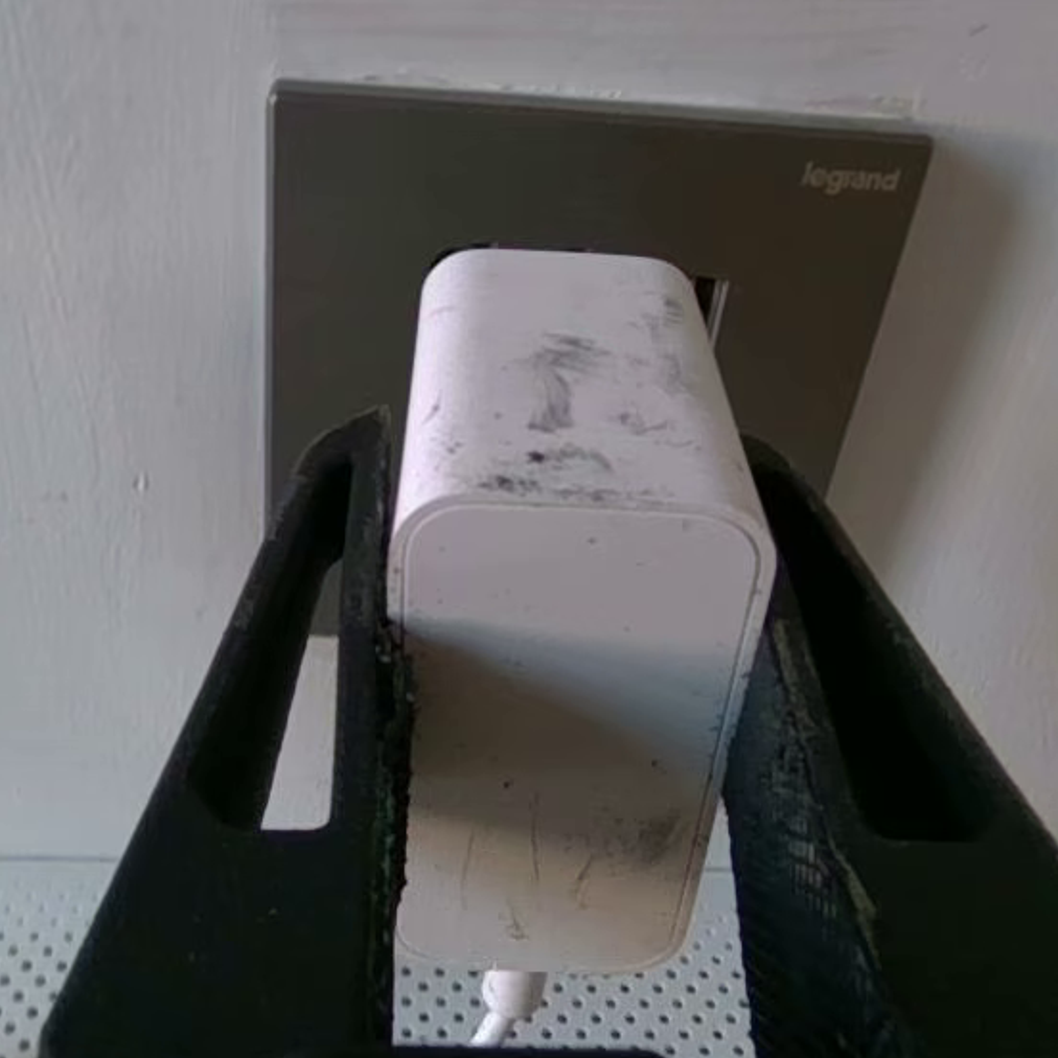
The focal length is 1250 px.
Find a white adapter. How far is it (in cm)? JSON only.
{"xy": [585, 556], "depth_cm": 9.4}
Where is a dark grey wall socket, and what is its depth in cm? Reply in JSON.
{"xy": [748, 196], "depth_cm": 16.7}
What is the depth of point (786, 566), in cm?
10.8
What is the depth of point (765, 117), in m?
0.17
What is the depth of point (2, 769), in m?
0.24
